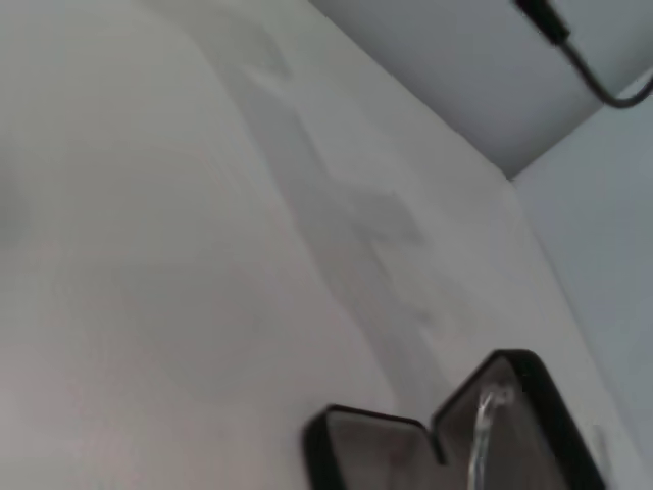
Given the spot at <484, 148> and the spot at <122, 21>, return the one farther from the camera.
The spot at <484, 148>.
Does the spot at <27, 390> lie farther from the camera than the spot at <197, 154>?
No.
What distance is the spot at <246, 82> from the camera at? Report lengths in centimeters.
36.4 cm.
